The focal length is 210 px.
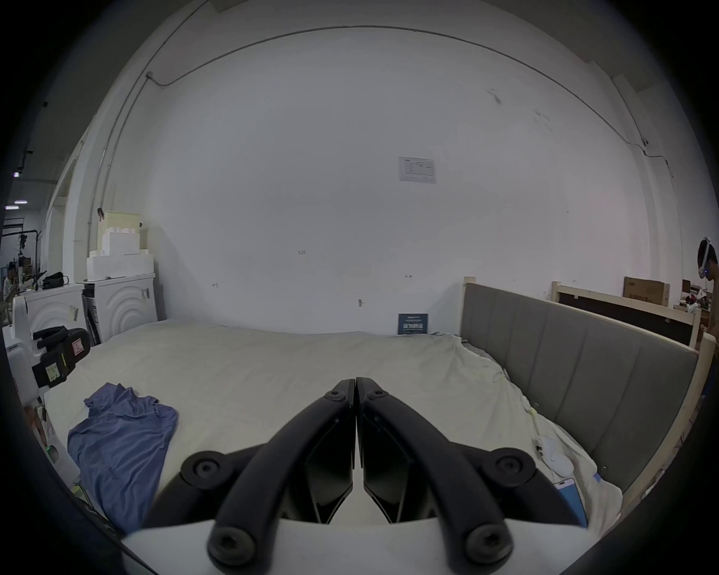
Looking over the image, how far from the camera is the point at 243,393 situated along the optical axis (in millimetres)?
547

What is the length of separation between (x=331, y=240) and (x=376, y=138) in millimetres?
698

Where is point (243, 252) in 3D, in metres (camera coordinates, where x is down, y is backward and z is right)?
(-0.221, -1.195, -0.728)

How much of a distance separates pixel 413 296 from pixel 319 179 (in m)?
0.881

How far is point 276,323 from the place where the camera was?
1236 mm

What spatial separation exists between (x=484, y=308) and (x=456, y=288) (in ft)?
1.172

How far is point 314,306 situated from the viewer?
1.219 metres

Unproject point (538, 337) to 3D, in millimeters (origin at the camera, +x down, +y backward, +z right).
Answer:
(146, -476, 533)

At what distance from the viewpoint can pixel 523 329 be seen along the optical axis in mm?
555

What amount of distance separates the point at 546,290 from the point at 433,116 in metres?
1.454

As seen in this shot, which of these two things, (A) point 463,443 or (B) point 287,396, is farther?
(B) point 287,396

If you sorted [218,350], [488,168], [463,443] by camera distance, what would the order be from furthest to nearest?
[488,168] > [218,350] > [463,443]

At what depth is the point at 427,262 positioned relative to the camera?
1176mm

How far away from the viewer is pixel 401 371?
0.734 m

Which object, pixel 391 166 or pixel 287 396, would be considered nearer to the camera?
pixel 287 396

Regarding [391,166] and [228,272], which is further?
[228,272]

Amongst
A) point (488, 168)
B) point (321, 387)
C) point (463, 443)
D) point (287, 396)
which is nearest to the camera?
point (463, 443)

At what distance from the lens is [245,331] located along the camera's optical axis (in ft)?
3.651

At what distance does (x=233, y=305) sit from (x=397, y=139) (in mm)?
1480

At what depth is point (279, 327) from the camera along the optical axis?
1238mm

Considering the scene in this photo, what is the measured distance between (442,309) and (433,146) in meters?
1.021

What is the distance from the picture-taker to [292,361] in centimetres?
80.8

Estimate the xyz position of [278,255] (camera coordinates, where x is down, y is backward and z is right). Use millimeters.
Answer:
(-196, -1192, -485)
